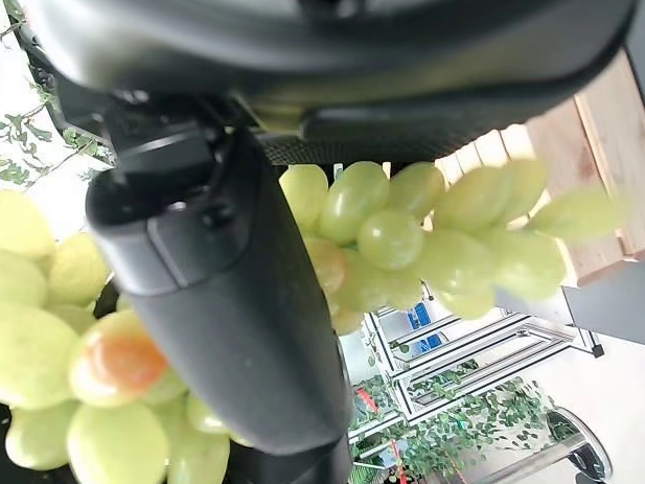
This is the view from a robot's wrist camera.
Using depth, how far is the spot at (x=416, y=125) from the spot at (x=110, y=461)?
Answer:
roughly 10.1 cm
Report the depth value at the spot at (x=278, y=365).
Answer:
roughly 6.6 cm
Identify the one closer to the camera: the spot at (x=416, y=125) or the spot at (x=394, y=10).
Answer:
the spot at (x=394, y=10)
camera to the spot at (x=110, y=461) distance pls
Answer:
roughly 6.7 cm
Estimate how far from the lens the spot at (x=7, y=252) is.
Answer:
roughly 7.7 cm
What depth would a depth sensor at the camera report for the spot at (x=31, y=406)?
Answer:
roughly 6.8 cm
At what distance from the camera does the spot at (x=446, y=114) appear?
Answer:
roughly 6.3 cm
